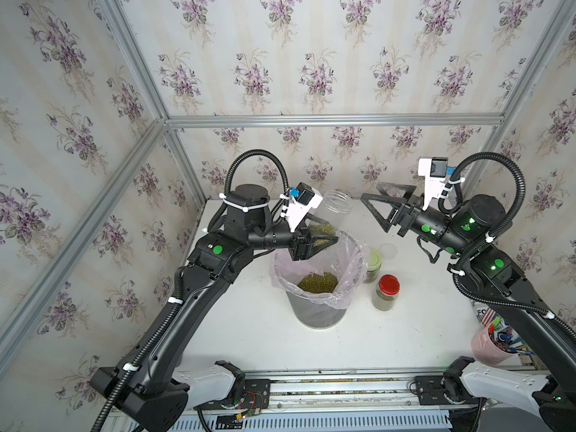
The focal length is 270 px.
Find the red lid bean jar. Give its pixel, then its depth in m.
(388, 287), 0.823 m
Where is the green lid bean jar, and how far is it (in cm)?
(375, 263), 89.5 cm
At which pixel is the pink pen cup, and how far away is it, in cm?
(482, 347), 76.0 cm
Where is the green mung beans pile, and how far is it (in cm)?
(323, 282), 92.5 cm
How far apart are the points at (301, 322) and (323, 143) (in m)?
0.670
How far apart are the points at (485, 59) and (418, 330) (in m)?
0.886
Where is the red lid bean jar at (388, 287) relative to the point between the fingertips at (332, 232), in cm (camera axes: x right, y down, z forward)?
17.3, 17.3, 22.2
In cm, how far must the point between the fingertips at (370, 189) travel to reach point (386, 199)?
7.2
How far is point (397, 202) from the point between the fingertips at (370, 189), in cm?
9.0
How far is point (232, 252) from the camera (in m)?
0.441
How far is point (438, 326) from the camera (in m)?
0.872
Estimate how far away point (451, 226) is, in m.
0.481
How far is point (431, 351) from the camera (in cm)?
82.9
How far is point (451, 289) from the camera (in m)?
0.962
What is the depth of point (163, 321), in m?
0.398
